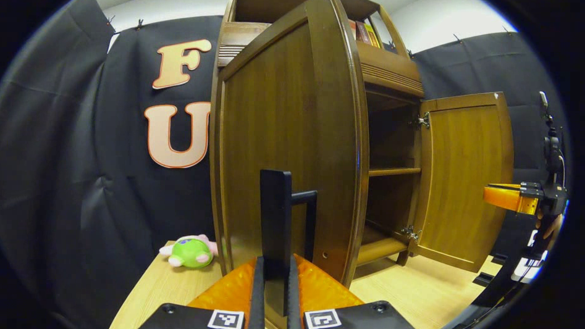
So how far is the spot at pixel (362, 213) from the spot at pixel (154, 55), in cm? It comes to 113.3 cm.
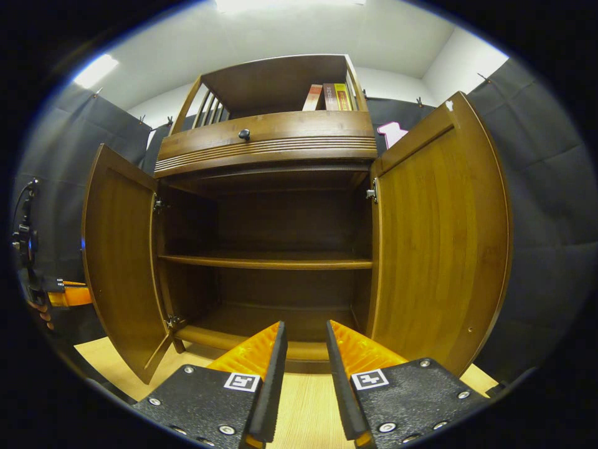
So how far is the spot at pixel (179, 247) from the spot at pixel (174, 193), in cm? It comes to 18.7 cm.
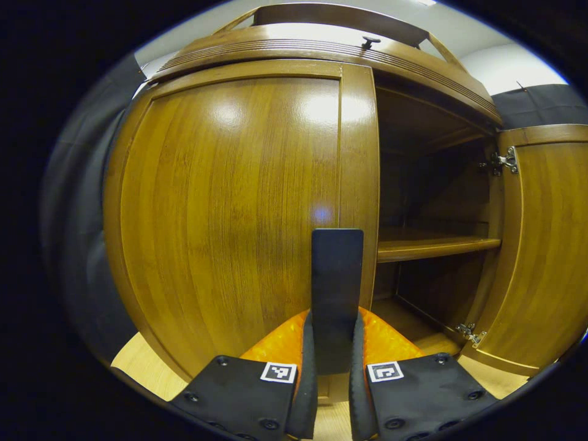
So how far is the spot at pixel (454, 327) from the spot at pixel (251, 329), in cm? It comes to 39.2 cm.
